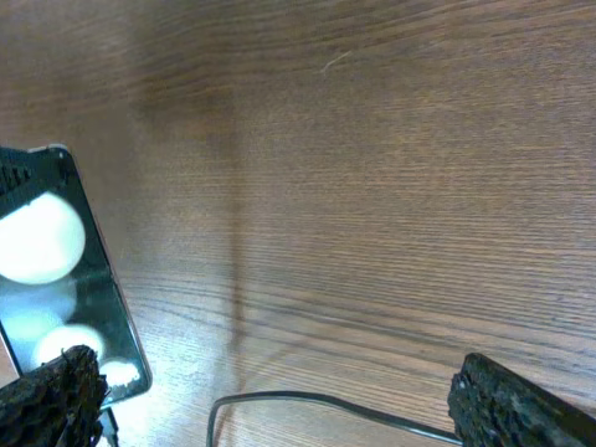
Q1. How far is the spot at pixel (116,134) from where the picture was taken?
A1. Around 313 millimeters.

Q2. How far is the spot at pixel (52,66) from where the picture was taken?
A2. Around 340 millimeters.

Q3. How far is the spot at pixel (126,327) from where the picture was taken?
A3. Around 249 millimeters.

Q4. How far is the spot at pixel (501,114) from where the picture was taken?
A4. Around 192 millimeters.

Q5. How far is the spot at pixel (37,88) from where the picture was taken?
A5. Around 353 millimeters.

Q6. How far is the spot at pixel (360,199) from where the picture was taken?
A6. Around 227 millimeters.

